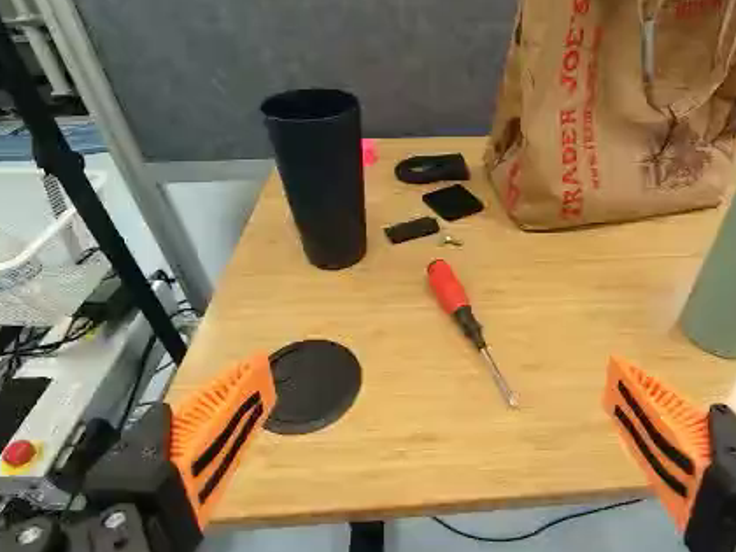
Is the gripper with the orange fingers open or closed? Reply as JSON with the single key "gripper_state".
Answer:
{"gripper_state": "open"}
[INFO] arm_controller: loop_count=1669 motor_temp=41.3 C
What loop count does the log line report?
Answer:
The log line reports a loop count of 1669.
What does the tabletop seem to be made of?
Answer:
The tabletop seems to be made of light-coloured wood.
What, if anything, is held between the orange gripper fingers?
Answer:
The gripper is not holding anything.
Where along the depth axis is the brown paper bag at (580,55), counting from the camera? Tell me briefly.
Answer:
Roughly 41.2 centimetres.
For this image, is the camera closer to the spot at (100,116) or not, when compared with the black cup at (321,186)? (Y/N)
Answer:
N
